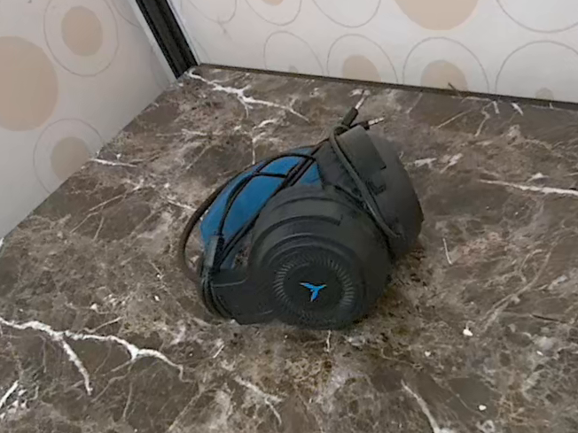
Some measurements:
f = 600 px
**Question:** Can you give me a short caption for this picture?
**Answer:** A pair of black headphones wrapped in their own cable rests on a marble-patterned surface.

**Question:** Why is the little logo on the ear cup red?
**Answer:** It's blue, not red.

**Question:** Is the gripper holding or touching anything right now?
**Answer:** No, the gripper isn't visible and nothing appears to be held or touched.

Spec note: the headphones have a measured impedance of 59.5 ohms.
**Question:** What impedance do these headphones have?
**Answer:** 59.5 ohms

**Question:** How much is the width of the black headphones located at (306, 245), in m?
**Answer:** It measures about 0.177 m.

